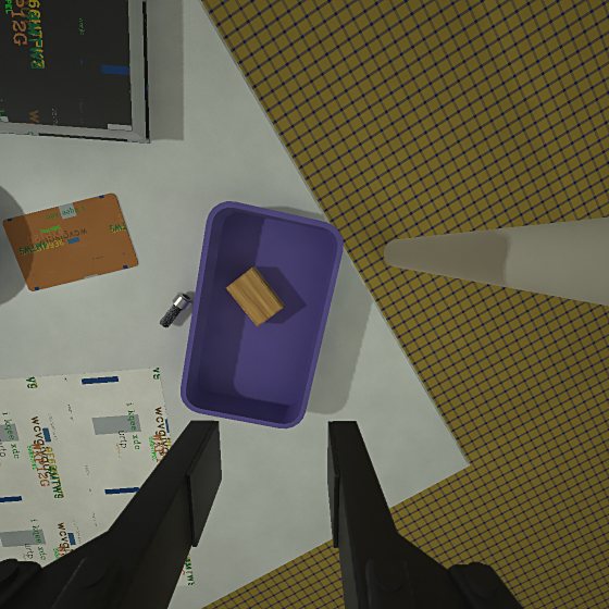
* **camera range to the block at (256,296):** 21.9 cm
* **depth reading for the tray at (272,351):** 24.3 cm
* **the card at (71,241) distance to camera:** 22.8 cm
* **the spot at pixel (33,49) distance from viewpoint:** 18.6 cm
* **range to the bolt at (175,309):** 22.9 cm
